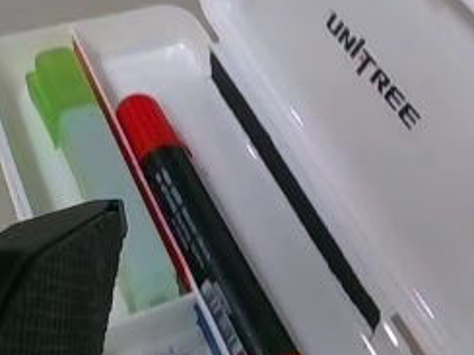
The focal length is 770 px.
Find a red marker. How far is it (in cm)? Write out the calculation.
Pixel: (251, 328)
Opposite edges: (185, 257), (232, 234)
Size in the image = sqrt((232 - 185)^2 + (257 - 234)^2) = 52 px
Actual size ≈ 1.6 cm
Depth = focal length * actual size / size in the image = 770 * 1.6 / 52 = 23.7 cm
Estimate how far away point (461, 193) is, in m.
0.213
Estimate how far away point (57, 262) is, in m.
0.079
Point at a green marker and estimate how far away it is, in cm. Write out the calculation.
Pixel: (61, 96)
Opposite edges: (80, 188), (127, 166)
Size in the image = sqrt((127 - 80)^2 + (188 - 166)^2) = 52 px
Actual size ≈ 1.7 cm
Depth = focal length * actual size / size in the image = 770 * 1.7 / 52 = 25.2 cm
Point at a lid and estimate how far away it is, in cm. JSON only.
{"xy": [463, 171], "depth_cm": 21.1}
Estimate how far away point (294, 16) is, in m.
0.267
